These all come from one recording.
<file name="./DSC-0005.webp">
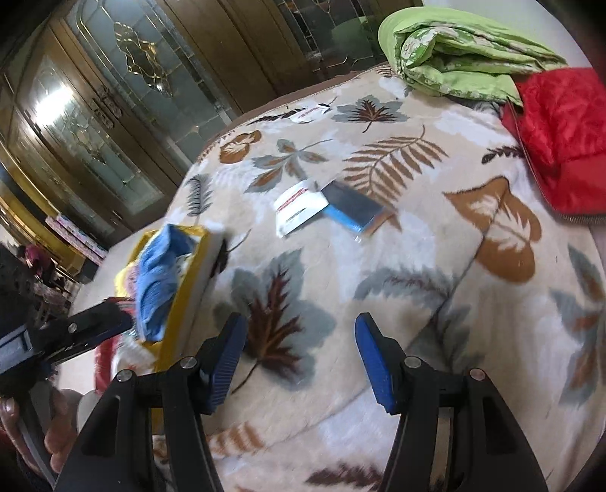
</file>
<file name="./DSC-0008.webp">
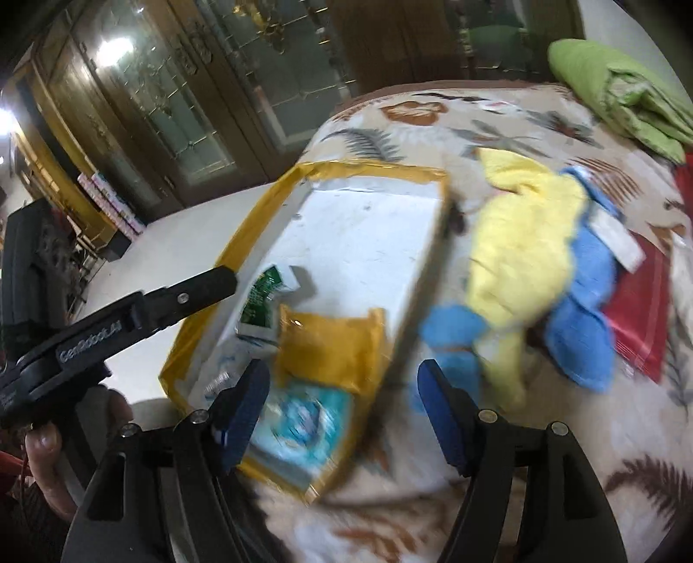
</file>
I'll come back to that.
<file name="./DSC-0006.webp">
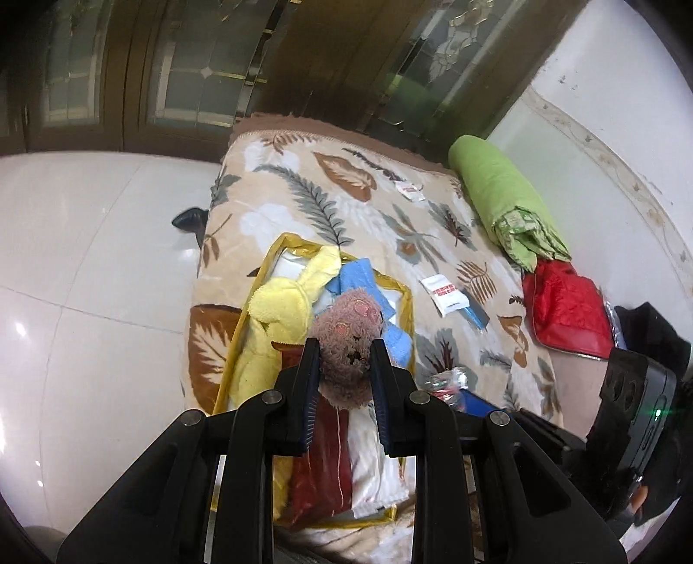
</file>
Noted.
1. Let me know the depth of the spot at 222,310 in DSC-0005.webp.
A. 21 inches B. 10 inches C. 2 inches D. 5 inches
B
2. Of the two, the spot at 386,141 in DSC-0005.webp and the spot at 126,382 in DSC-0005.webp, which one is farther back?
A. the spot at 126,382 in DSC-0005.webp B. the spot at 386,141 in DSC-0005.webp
B
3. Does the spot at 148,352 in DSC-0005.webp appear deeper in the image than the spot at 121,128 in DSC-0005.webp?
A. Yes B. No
B
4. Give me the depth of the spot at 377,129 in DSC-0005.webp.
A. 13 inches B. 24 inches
A
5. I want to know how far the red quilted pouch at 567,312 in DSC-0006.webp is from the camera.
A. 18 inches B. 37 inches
A
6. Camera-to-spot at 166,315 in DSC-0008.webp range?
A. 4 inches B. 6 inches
A
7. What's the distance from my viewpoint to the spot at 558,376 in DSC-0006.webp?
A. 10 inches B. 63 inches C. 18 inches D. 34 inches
C
